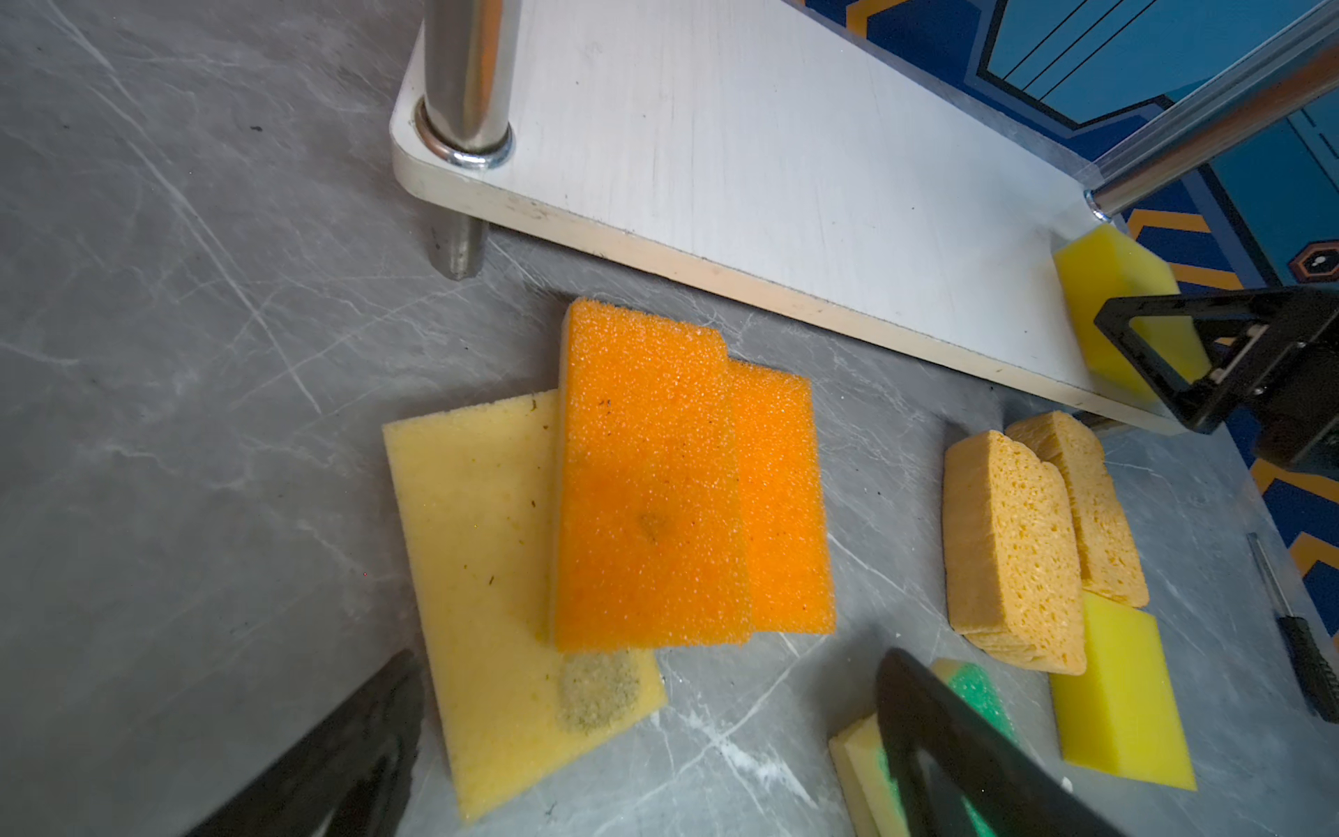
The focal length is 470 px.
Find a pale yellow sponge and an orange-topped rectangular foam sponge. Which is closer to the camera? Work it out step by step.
Pale yellow sponge: at (1118, 719), depth: about 25.0 cm
Orange-topped rectangular foam sponge: at (648, 559), depth: about 15.7 cm
Compare the depths: 15.7 < 25.0
Closer to the camera: orange-topped rectangular foam sponge
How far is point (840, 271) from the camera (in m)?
0.21
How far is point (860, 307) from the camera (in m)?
0.21
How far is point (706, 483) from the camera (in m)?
0.17
